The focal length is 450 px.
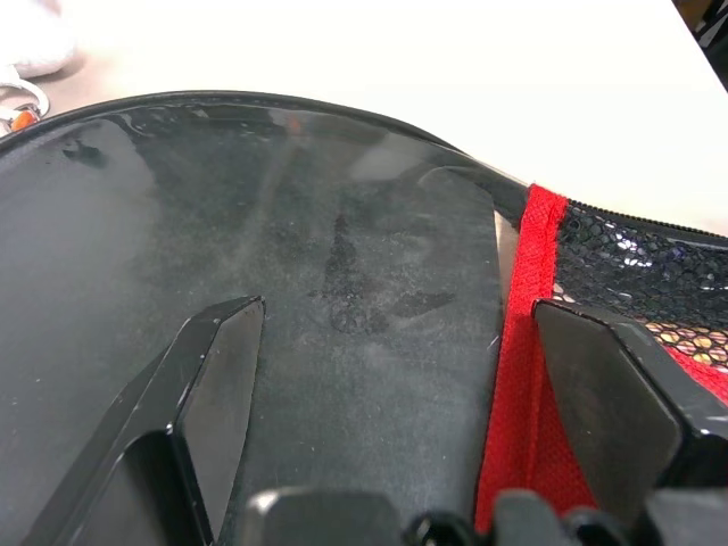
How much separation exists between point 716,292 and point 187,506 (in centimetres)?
13.2

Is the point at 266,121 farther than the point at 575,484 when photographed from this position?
Yes

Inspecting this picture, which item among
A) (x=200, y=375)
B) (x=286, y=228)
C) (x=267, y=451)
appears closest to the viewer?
(x=200, y=375)

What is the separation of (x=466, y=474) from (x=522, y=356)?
0.029 m

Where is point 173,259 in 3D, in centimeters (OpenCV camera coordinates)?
(-5.2, -0.5, 12.4)

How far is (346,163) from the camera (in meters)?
0.151

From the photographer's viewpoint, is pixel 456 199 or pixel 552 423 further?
pixel 456 199

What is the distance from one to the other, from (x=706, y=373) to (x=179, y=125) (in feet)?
0.547

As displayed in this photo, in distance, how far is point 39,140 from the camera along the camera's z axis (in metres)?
0.147

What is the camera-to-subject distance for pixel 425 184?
0.476ft

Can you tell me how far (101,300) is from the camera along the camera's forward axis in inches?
4.40

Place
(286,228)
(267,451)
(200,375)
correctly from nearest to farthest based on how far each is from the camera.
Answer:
(200,375) → (267,451) → (286,228)

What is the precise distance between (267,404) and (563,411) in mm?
61

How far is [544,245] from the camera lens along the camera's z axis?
122mm

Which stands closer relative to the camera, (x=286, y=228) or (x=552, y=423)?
(x=552, y=423)

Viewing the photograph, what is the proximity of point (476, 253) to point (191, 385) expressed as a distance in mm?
89

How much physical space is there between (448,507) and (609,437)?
0.033 m

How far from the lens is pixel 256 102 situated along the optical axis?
16.3 centimetres

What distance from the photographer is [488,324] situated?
114 mm

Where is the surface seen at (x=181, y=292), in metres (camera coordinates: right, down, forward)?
(-0.047, 0.004, 0.117)

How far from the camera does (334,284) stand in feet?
0.396

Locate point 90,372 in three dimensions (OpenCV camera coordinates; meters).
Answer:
(-0.060, 0.021, 0.099)

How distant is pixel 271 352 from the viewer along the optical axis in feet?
0.350
